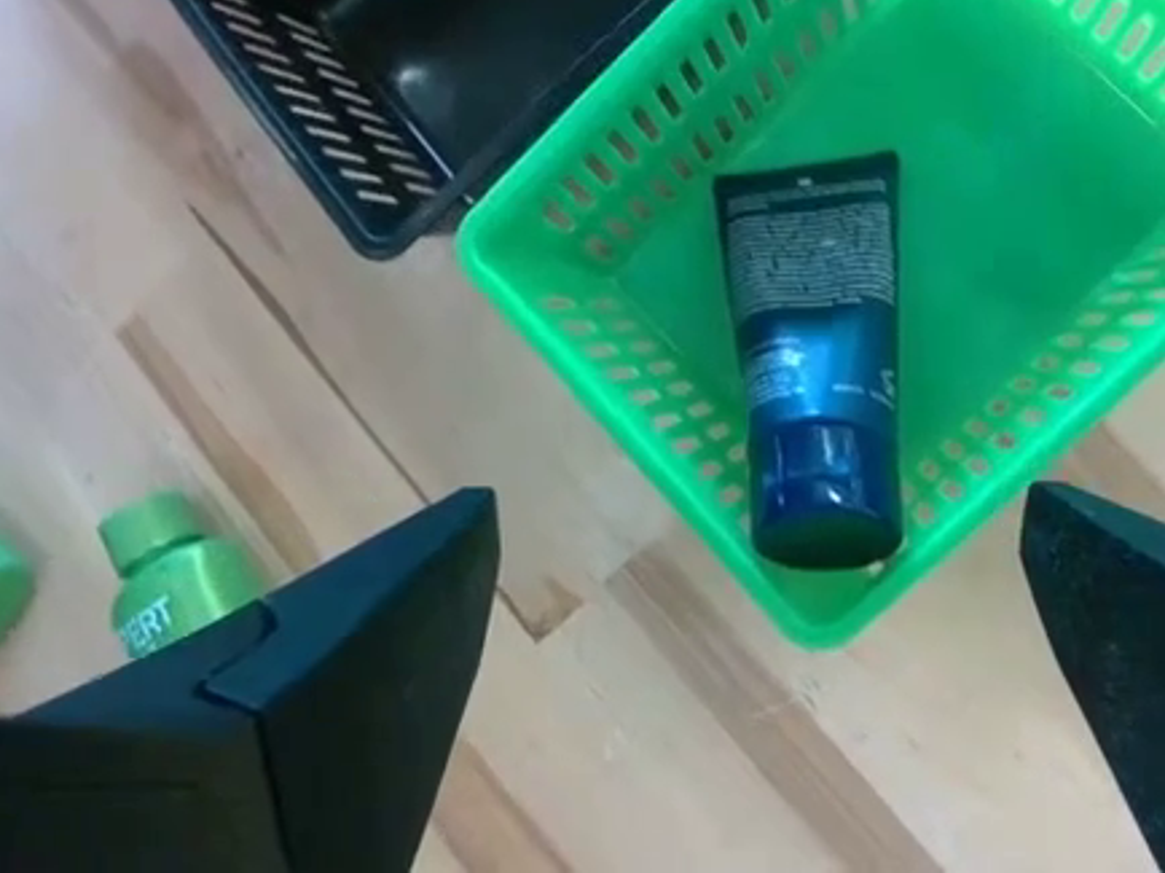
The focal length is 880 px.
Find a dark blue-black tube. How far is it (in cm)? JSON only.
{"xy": [806, 216], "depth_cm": 20.1}
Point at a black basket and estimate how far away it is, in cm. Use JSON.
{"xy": [409, 28], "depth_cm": 24.4}
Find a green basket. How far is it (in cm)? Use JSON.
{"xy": [1136, 81], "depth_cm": 20.1}
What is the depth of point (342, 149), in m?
0.205
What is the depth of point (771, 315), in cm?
18.2
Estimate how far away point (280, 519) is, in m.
0.247
